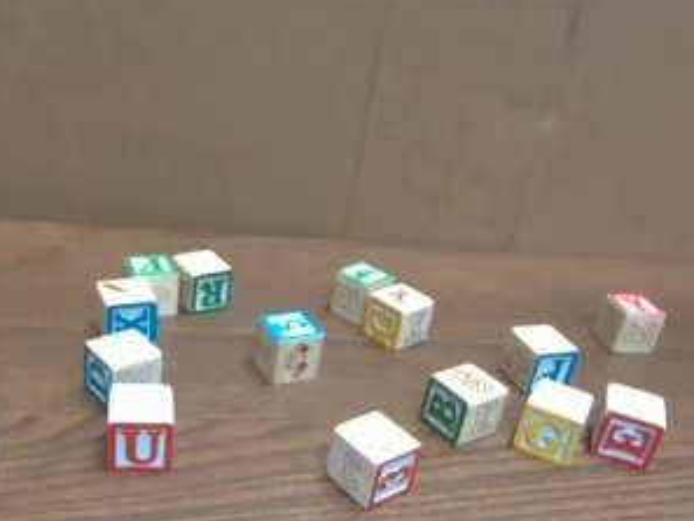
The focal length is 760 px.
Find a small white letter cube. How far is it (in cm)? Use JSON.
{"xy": [375, 449], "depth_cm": 35.0}
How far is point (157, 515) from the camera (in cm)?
33.9
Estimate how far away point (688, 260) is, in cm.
68.5
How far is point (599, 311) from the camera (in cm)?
53.2
